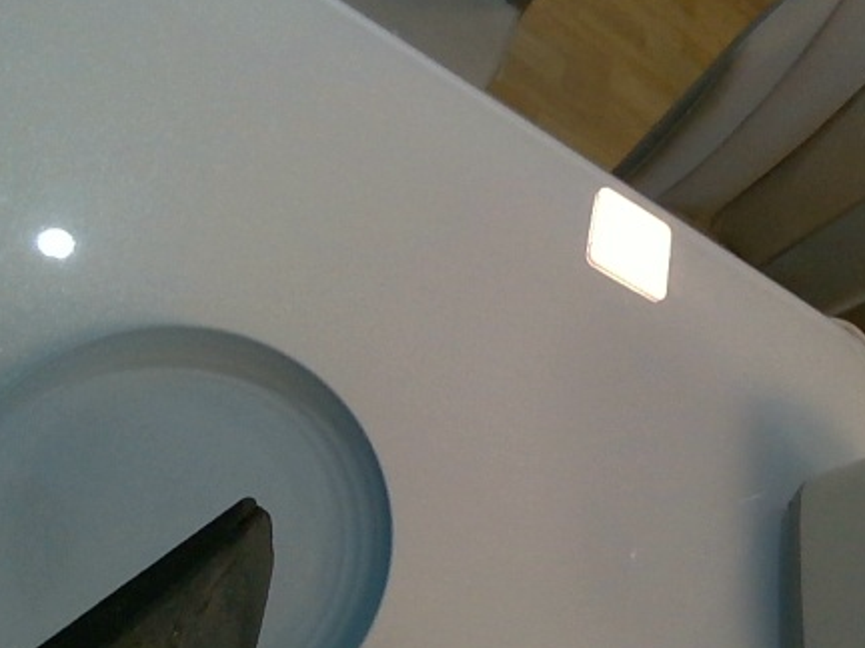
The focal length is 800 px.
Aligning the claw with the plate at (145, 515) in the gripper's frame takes 18 centimetres left and 17 centimetres down.
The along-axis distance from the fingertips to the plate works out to 21 centimetres.
